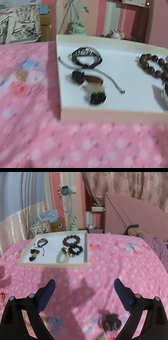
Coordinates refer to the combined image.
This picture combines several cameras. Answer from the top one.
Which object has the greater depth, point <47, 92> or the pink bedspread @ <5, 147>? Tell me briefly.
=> Looks like point <47, 92>.
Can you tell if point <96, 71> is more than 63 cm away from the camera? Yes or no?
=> No
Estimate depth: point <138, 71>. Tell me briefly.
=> 41.6 cm, roughly.
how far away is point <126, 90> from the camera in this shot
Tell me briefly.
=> Looks like 35.1 cm.
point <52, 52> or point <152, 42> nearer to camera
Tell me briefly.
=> Point <52, 52>, I think.
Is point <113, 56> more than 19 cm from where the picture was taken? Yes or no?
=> Yes
